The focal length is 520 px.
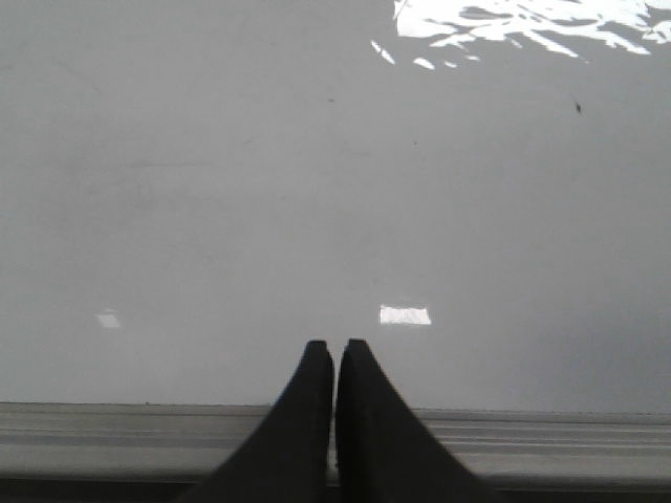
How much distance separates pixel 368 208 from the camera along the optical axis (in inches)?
6.79

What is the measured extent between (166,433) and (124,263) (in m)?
0.055

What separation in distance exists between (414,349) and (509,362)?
0.030 meters

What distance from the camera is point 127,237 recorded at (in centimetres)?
17.2

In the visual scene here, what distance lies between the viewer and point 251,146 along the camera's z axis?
0.573 feet

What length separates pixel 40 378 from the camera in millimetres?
165

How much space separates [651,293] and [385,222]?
3.50 inches

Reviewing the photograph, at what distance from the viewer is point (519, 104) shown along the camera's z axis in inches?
6.98

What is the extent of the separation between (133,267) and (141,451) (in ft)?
0.184

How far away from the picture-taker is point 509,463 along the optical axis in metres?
0.156

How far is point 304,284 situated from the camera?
0.166 meters

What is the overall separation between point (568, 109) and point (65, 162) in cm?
17.1

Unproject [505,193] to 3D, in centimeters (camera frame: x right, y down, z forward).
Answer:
(5.7, -1.3, 17.4)

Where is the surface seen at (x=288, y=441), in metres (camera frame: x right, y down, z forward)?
(-0.007, 0.030, 0.074)

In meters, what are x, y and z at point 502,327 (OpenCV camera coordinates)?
(0.054, 0.031, 0.167)

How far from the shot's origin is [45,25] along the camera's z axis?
177 mm

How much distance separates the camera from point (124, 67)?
0.177 meters

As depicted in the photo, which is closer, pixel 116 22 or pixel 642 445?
pixel 642 445

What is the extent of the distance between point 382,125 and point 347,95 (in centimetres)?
1.6
